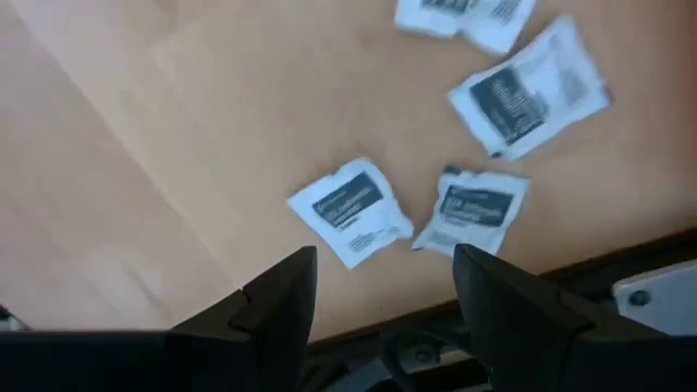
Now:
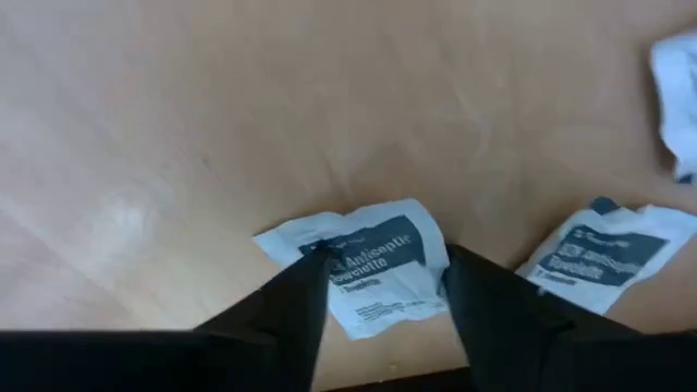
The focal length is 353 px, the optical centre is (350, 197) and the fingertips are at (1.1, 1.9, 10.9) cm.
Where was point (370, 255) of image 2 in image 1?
[351, 202]
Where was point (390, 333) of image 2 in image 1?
[372, 259]
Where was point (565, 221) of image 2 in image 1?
[439, 182]
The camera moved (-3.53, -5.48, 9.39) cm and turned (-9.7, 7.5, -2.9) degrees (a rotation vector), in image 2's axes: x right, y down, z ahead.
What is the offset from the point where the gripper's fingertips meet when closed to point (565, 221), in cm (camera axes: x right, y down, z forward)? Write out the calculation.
Same point in image 1: (439, 182)
Lens distortion: small
Corrected for the turn = (439, 182) rotated by (9.7, -7.5, 2.9) degrees = (395, 126)
Parallax in x = 395 - 565 = -170 px
Pixels from centre = 395 - 350 = 45 px
Depth = (focal length * move right - pixels from centre * move ahead) / parallax = (353 * (-3.53) - 45 * 9.39) / (-170) = (-1246.09 - 422.55) / (-170) = -1668.64 / (-170) = 9.8 cm
Right of the camera = (x - centre x) * depth / focal length = (565 - 350) * 9.8 / 353 = 6.0 cm
Down from the camera = (y - centre y) * depth / focal length = (221 - 197) * 9.8 / 353 = 0.7 cm
From the fingertips = (right, down, depth) - fingertips = (6.0, 0.7, 9.8) - (1.1, 1.9, 10.9) = (4.9, -1.2, -1.1) cm
Between the fingers? maybe
